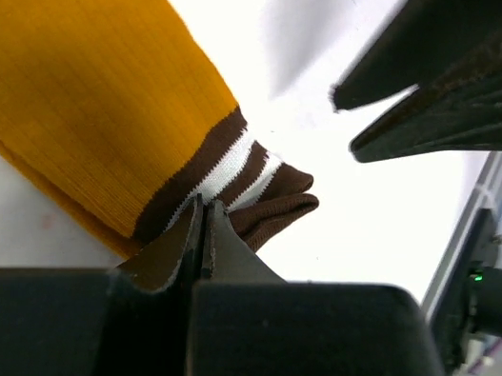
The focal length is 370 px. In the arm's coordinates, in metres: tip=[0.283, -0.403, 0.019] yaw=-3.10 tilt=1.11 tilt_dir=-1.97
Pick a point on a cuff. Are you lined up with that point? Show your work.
Cuff: at (248, 178)
Going straight down, the gripper lands at: (199, 206)
Gap right in the picture: about 0.023 m
Gap up in the picture: about 0.012 m
Picture right, in the arm's axes = (cos(yaw), sin(yaw)) = (cos(-3.10), sin(-3.10)) = (-0.999, -0.042)
Picture up, in the arm's axes = (-sin(yaw), cos(yaw)) = (0.042, -0.999)
Move = gap right * picture right + gap up * picture up = 0.023 * (-0.999, -0.042) + 0.012 * (0.042, -0.999) = (-0.022, -0.013) m
Target = tip + move = (0.283, -0.403) + (-0.022, -0.013) = (0.261, -0.416) m
Length of the move = sqrt((-0.022)^2 + (-0.013)^2) = 0.026 m
Lined up (within 0.02 m)? 0.026 >= 0.02, so no
